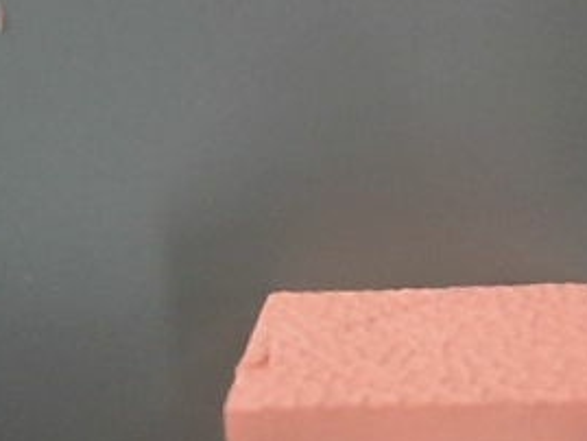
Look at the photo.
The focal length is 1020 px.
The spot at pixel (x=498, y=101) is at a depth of 0.177 m.
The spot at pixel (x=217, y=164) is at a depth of 0.183 m.
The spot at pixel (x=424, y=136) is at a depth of 0.179 m.
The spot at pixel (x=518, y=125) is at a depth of 0.177 m.
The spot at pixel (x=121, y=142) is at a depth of 0.183 m.
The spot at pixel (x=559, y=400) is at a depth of 0.123 m.
